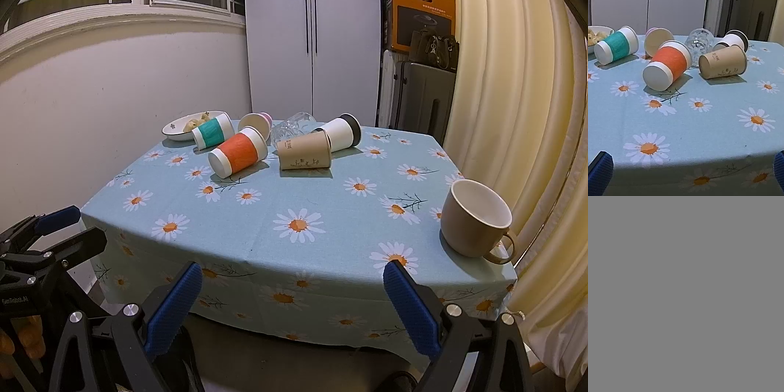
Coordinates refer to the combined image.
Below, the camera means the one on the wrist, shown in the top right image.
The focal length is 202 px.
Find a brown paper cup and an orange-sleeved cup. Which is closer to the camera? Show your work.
Brown paper cup: pixel (722, 66), depth ~ 40.3 cm
Orange-sleeved cup: pixel (667, 69), depth ~ 34.2 cm
Depths: 34.2 < 40.3
Closer: orange-sleeved cup
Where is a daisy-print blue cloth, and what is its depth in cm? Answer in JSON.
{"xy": [694, 121], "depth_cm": 31.1}
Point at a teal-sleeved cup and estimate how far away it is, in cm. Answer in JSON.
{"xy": [616, 45], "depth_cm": 41.7}
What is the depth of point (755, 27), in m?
1.313
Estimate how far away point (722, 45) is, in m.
0.469
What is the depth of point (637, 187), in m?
0.248
